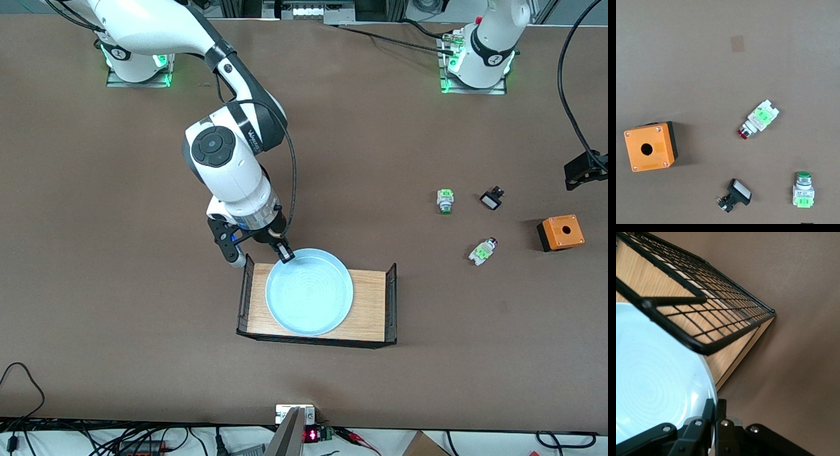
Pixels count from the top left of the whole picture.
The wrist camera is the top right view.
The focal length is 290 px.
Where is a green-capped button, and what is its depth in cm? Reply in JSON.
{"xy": [803, 191], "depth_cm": 54.9}
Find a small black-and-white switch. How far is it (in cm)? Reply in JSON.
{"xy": [737, 194], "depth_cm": 55.2}
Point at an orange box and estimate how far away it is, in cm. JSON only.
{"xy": [649, 147], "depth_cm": 52.7}
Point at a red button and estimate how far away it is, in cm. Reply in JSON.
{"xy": [758, 118], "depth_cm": 53.3}
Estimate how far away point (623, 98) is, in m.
0.568
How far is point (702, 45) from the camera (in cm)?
54.3
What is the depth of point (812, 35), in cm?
52.9
